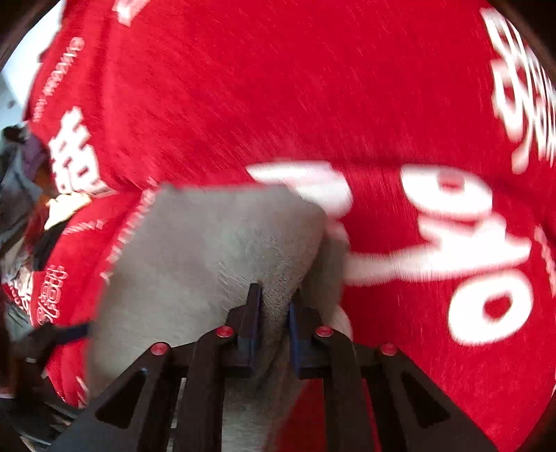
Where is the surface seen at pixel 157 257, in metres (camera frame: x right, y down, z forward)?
(-0.100, 0.017, 0.167)

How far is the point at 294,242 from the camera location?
0.136m

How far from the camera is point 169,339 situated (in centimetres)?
12.4

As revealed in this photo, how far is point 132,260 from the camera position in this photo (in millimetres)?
170

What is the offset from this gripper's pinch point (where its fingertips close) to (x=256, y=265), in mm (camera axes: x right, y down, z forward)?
(-11, -19, 1)

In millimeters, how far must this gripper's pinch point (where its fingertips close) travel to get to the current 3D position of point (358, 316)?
62

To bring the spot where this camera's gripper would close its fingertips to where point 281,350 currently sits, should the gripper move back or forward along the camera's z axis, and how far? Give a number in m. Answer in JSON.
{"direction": "back", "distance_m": 0.025}

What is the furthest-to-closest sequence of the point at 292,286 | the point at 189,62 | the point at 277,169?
the point at 277,169
the point at 189,62
the point at 292,286

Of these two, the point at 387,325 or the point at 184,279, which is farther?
the point at 184,279

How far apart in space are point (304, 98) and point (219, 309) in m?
0.178

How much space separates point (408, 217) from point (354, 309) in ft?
0.328

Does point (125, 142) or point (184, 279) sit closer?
point (184, 279)

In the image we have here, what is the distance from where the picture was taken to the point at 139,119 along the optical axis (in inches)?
8.32

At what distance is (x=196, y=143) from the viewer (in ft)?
0.746

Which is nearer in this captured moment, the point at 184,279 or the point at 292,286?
the point at 292,286

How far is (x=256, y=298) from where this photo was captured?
106mm

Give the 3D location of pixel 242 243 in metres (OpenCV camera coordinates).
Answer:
(-0.020, 0.004, 0.144)

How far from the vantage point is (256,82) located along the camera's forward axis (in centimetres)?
15.3

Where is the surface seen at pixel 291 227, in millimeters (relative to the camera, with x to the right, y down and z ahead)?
(12, -6, 143)

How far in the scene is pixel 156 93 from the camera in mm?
178

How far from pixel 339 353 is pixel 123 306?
0.566 ft

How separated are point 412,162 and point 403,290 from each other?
0.430 feet

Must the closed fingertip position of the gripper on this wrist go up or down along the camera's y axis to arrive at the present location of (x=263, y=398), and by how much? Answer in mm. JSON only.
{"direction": "down", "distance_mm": 51}

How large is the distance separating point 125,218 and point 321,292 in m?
0.405

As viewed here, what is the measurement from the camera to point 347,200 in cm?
19.5

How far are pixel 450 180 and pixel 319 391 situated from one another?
23.2cm

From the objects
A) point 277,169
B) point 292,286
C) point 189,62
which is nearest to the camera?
point 292,286
